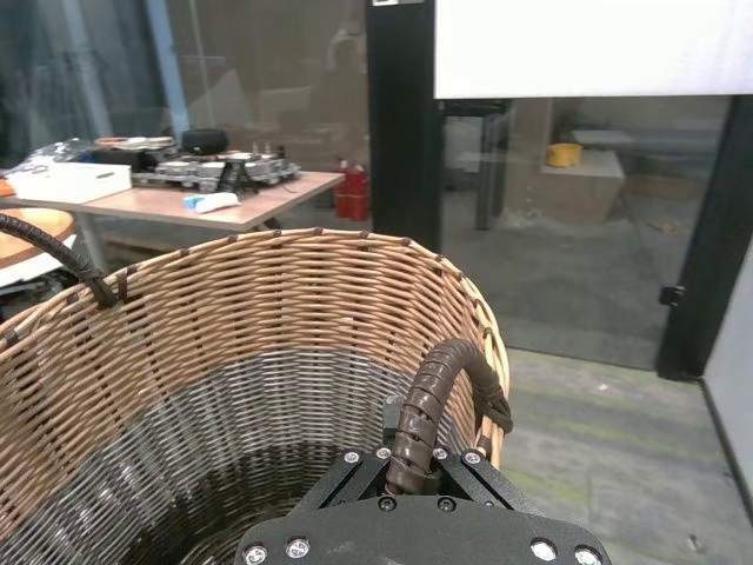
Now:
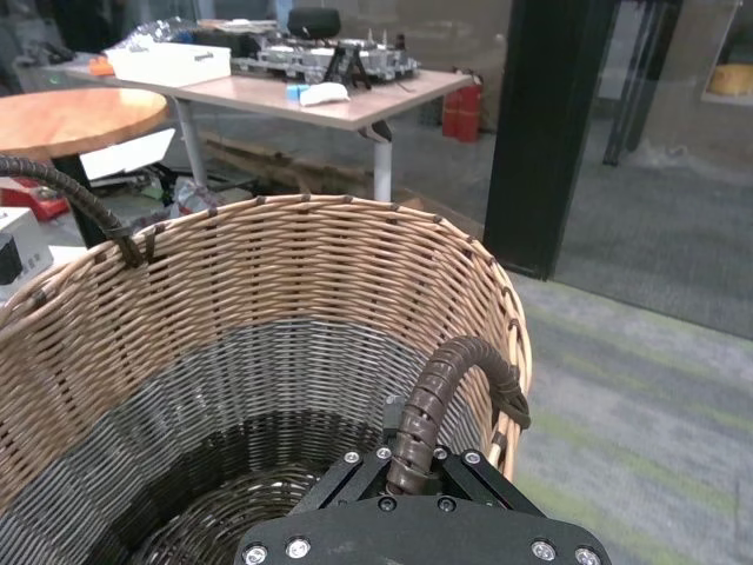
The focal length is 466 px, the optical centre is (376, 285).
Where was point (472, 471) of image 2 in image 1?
on the gripper
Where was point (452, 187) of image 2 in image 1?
hidden
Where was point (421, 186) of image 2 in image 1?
hidden
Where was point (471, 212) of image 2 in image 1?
hidden
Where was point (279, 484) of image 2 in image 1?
hidden
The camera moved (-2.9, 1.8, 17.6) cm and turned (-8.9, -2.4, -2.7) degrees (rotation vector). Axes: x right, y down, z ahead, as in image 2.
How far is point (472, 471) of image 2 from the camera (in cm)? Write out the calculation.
Same point in image 1: it moves with the camera, so can't triangulate
Depth by eye ≈ 13.6 cm
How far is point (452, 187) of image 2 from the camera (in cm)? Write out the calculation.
Same point in image 1: hidden, so can't triangulate
Depth by eye ≈ 200.7 cm
